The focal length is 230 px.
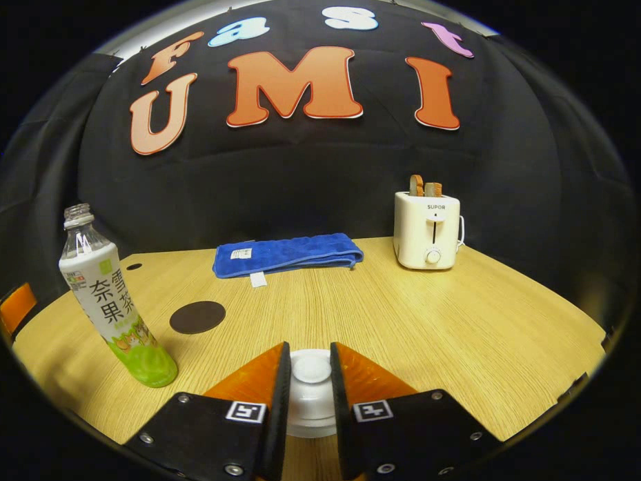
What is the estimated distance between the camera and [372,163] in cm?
61.5

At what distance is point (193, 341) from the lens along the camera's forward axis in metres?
0.239

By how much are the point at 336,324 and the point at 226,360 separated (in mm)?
161

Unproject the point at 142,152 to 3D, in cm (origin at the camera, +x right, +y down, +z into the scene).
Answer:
(-60.4, -36.0, 52.2)

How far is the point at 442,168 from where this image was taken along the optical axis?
0.626m

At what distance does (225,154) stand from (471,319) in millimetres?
723

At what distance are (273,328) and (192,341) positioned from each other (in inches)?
4.75

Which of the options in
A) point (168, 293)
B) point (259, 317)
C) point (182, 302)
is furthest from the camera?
point (168, 293)

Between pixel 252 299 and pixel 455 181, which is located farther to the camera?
pixel 455 181

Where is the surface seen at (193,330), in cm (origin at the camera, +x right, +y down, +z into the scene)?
(-18.5, 15.0, 26.2)

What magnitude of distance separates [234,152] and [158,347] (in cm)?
58.7

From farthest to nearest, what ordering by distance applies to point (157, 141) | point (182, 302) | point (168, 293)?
point (157, 141), point (168, 293), point (182, 302)

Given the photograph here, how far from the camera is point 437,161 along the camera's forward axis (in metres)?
0.617

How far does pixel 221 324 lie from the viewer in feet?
0.949

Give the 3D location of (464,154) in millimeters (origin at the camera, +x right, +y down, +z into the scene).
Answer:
(506, -344, 602)

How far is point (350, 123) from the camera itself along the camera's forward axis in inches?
22.03

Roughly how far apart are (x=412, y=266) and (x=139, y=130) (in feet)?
3.255

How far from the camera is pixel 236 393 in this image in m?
0.076

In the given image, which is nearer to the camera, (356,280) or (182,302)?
(182,302)

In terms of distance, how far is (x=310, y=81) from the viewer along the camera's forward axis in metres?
0.489

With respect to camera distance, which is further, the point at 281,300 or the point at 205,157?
the point at 205,157

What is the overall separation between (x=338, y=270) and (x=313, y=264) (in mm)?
62

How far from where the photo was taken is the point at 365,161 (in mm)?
611
